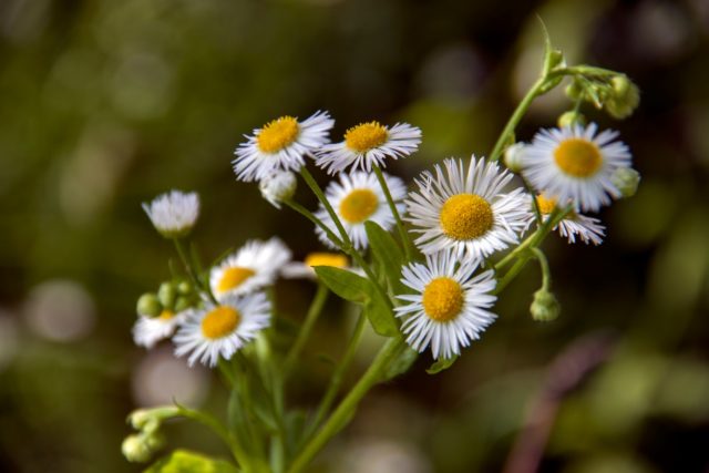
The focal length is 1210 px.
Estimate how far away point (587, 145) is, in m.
0.18
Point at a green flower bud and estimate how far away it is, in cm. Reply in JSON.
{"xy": [622, 98], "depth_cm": 19.1}
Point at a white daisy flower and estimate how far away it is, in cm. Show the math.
Pixel: (466, 209)
Endpoints: (408, 207), (528, 211)
Size in pixels = √((528 - 408)² + (211 - 207)²) = 120 px
Real size ≈ 1.9 cm
Depth = focal length × real size / size in pixels = 1210 × 1.9 / 120 = 19.2 cm
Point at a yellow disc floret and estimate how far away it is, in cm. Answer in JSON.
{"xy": [465, 216], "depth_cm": 19.0}
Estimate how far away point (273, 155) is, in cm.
19.3
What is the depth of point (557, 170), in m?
0.17
